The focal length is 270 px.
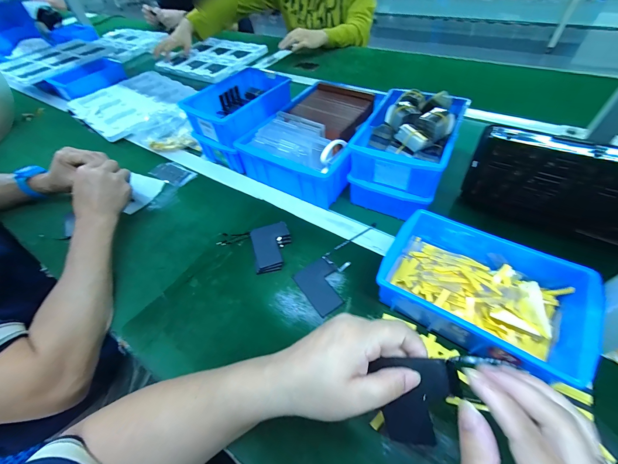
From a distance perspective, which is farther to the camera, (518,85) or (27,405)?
(518,85)

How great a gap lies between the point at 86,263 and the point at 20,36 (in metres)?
1.628

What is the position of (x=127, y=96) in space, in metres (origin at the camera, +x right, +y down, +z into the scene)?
(-0.544, -0.407, 0.800)

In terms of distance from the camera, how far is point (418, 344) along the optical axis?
7.92 inches

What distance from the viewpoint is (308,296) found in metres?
0.371

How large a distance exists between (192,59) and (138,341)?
1055 millimetres

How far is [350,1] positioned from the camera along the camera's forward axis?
3.395 ft

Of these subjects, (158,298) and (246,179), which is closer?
(158,298)

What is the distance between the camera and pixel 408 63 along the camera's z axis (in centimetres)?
85.8

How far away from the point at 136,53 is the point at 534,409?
1.588 m

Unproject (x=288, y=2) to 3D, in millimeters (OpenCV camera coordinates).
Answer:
(-86, -957, 1112)

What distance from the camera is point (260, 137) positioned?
500 mm

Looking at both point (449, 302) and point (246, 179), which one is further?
point (246, 179)

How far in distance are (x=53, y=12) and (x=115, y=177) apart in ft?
5.874

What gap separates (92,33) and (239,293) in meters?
1.641

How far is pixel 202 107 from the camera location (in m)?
0.561

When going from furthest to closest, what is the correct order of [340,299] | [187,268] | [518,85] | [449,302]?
[518,85] → [187,268] → [340,299] → [449,302]

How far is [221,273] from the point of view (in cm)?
40.4

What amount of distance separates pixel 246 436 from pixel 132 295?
0.257 m

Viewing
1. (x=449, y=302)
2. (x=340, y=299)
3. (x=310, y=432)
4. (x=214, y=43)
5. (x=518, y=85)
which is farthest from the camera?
(x=214, y=43)

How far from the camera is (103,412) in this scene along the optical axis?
25.2 centimetres

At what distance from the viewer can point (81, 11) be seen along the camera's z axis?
56.88 inches

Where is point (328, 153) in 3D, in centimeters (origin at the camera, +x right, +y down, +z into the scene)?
(3.4, -13.7, 46.2)
